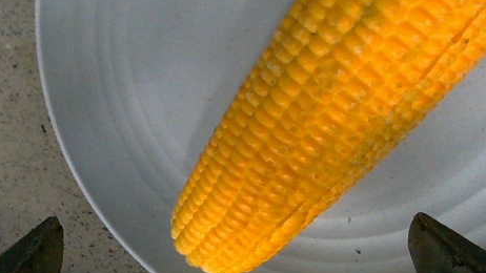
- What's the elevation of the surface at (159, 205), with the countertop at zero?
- 1.6 centimetres
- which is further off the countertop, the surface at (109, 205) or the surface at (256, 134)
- the surface at (256, 134)
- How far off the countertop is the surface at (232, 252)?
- 4.2 centimetres
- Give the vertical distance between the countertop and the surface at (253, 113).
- 4.8 centimetres
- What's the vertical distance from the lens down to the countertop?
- 16.4 centimetres
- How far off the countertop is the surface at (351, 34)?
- 5.2 centimetres
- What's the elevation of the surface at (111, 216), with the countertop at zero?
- 2.8 centimetres
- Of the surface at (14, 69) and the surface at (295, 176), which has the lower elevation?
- the surface at (14, 69)
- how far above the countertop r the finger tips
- 7.5 centimetres
